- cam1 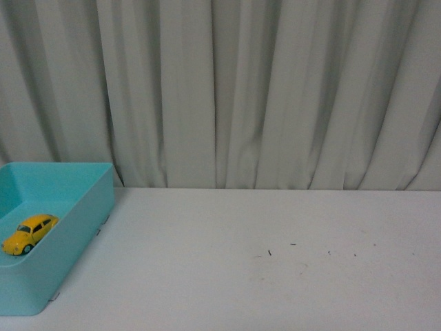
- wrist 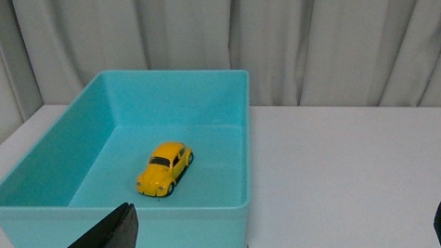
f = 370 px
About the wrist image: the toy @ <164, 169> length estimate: 8 centimeters
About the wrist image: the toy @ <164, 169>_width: 4 centimeters
